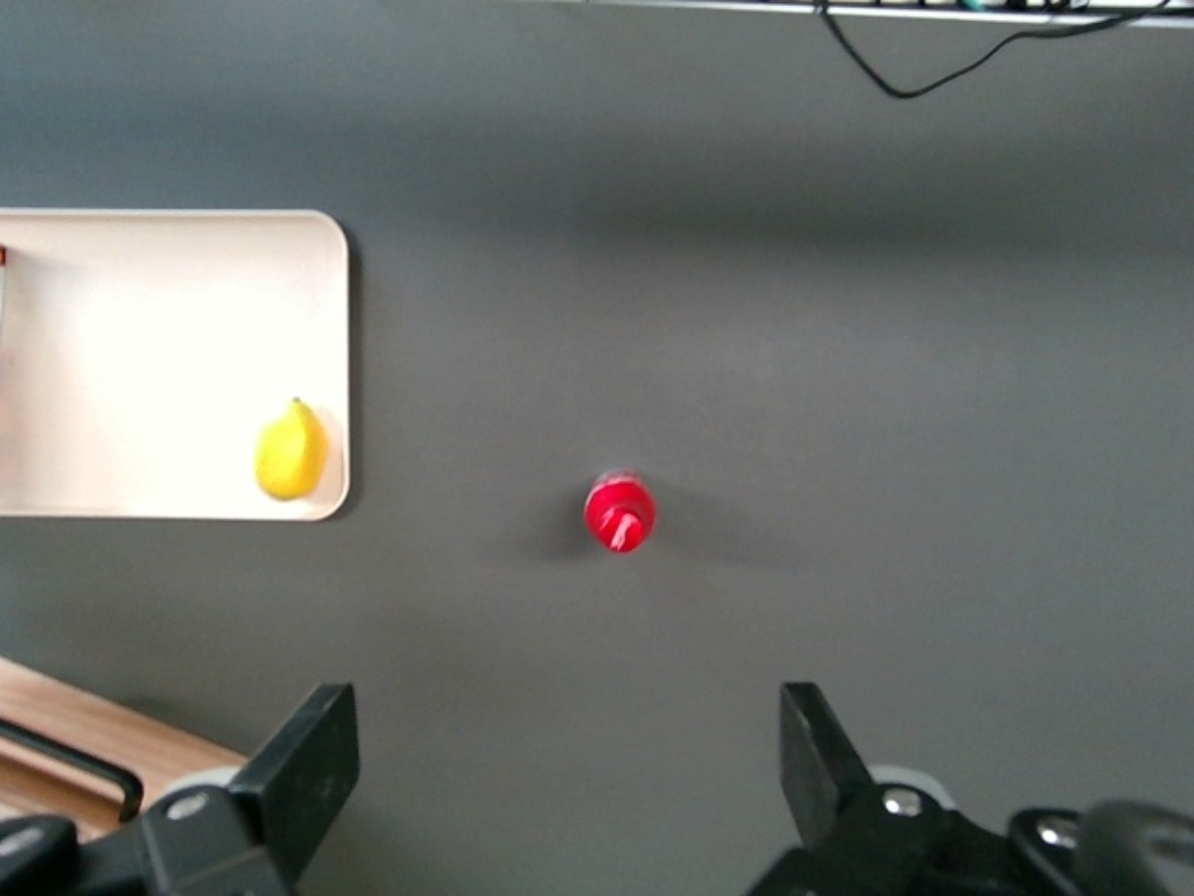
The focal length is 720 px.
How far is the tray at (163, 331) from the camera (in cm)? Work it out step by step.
True span ~ 26.7 cm
Opposite edges: (173, 515), (175, 211)
Span in pixels = sqrt((175 - 173)**2 + (515 - 211)**2) = 304 px
Depth = focal length * true span / span in pixels = 720 * 26.7 / 304 = 63.2 cm
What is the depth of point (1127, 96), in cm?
61.9
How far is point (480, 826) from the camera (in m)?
0.645
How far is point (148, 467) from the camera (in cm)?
63.2
